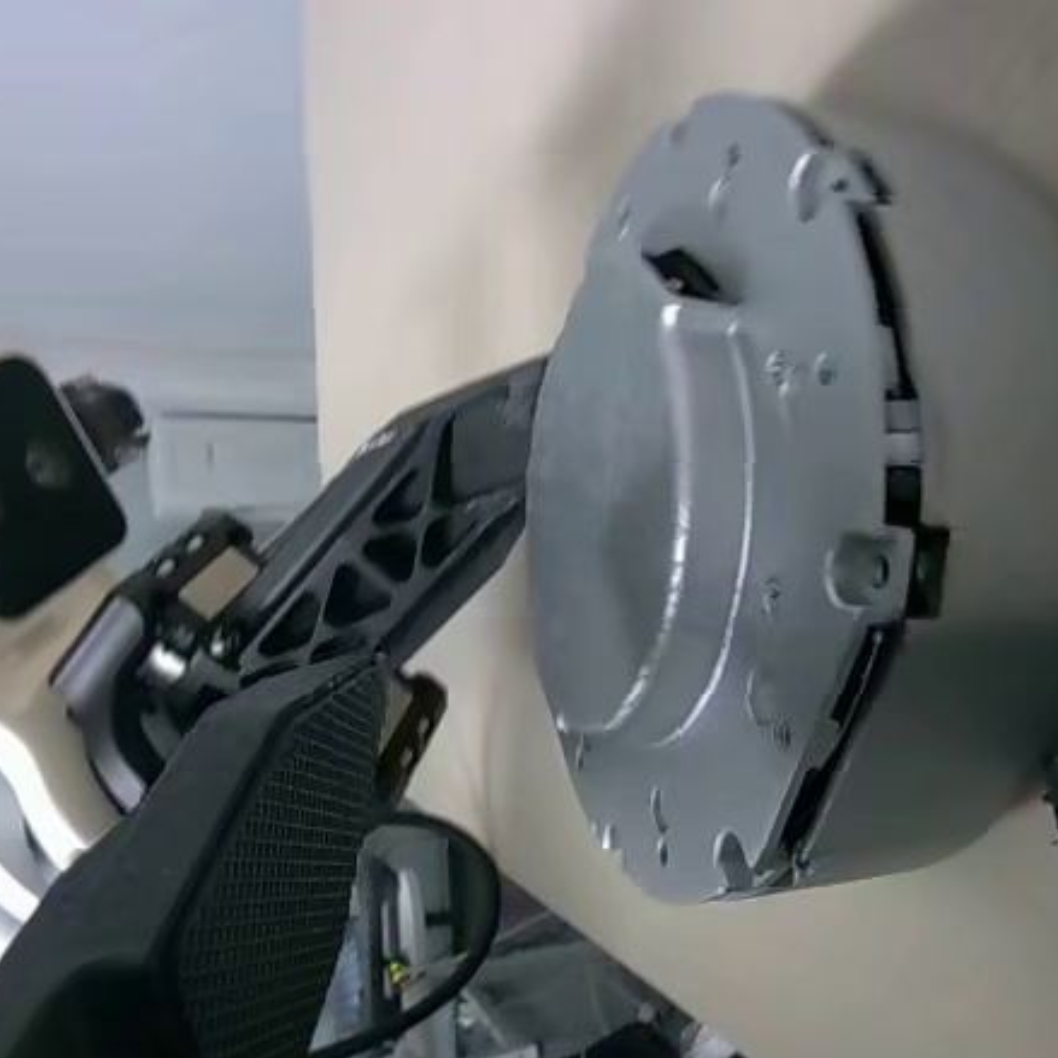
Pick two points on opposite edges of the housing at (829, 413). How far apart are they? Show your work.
True size ≈ 6.9 cm
Endpoints: (829, 119), (829, 883)
Size in the image = 883 - 119 = 764 px
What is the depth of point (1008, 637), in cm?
8.0
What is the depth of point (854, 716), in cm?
7.9
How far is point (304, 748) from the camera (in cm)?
7.5
